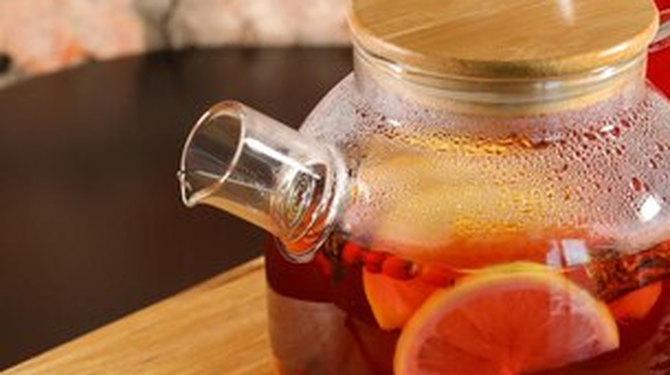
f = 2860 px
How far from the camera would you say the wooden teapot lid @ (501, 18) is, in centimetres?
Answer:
88.8
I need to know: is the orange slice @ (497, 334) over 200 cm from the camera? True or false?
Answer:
false
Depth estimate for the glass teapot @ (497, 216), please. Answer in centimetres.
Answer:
88.2
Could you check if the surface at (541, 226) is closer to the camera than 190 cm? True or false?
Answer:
true
